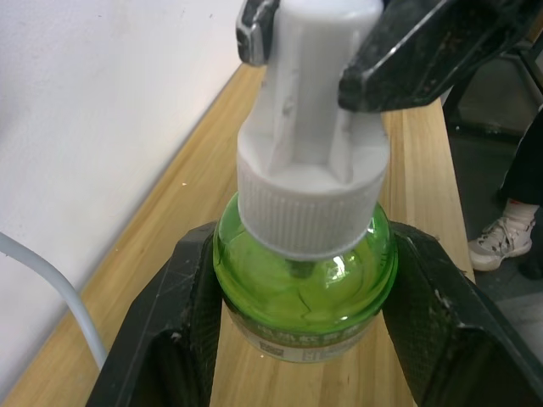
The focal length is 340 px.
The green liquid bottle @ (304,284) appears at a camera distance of sixty-four millimetres.
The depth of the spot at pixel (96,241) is two hundred ninety-one millimetres.
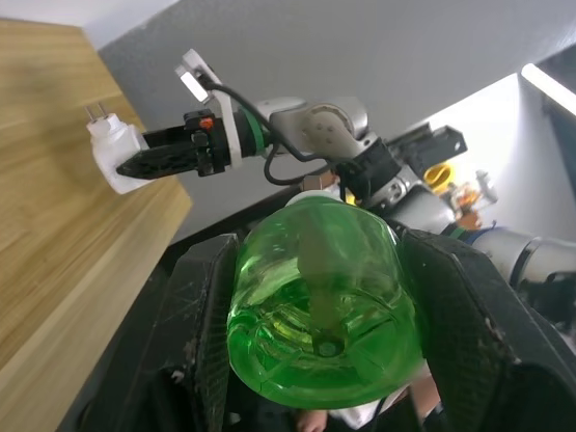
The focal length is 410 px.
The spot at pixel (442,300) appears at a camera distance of seventy-six millimetres.
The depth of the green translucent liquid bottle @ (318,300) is eighty-three millimetres.
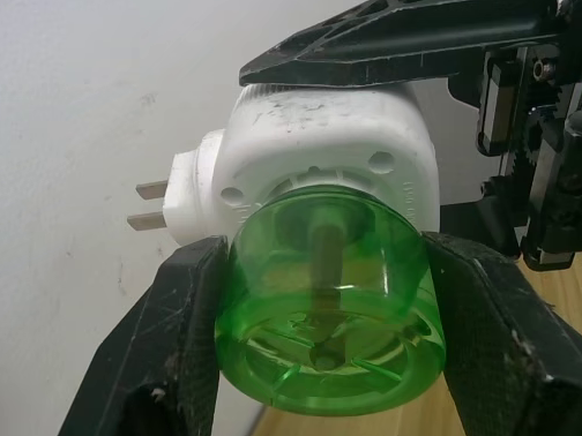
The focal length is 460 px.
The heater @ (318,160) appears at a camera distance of ninety-three millimetres.
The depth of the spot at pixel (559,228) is one hundred fifteen millimetres.
